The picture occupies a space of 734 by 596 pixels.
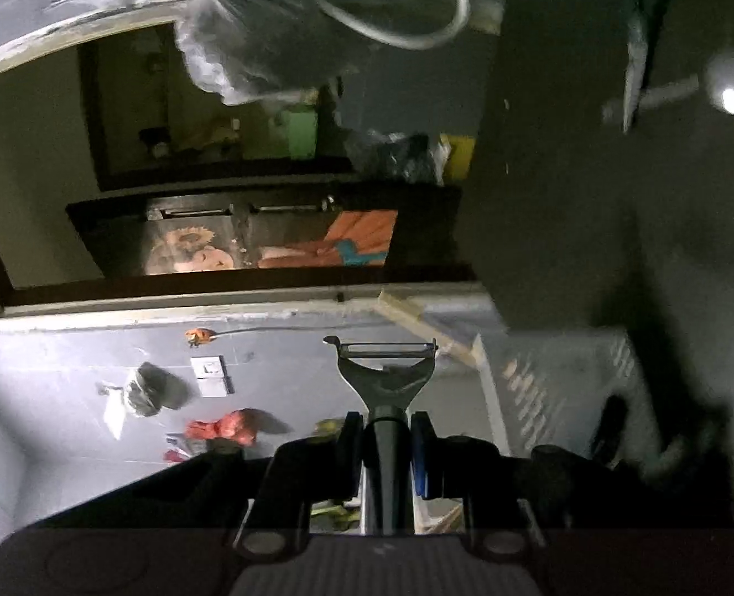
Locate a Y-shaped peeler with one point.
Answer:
(386,369)

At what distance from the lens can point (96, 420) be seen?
1204 millimetres

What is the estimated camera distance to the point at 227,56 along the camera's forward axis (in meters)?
0.459

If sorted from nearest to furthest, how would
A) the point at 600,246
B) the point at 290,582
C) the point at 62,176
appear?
the point at 290,582 < the point at 600,246 < the point at 62,176

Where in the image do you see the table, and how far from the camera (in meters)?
(573, 189), 0.322 meters

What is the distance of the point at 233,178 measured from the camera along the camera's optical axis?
5.701ft

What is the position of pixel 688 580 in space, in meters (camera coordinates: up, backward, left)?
(-0.038, -0.033, -0.044)

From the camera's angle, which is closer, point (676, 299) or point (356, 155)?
point (676, 299)

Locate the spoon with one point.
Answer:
(733, 84)

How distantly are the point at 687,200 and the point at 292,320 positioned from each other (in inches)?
37.37

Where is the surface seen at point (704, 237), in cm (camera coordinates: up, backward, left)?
(4.2, -18.6, -20.3)

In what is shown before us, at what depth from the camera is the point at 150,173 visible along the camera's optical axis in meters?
1.817

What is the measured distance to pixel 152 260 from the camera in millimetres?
1776

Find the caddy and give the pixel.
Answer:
(540, 383)

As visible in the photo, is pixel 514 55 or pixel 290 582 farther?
pixel 514 55

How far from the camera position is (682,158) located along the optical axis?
0.196 metres

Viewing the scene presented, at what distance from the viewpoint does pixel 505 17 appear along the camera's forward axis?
1.285 feet

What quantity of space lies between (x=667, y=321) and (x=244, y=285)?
99.2cm

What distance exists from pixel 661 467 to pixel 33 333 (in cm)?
140.7

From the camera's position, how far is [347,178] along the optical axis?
5.790ft

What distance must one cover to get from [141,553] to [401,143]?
1.773m
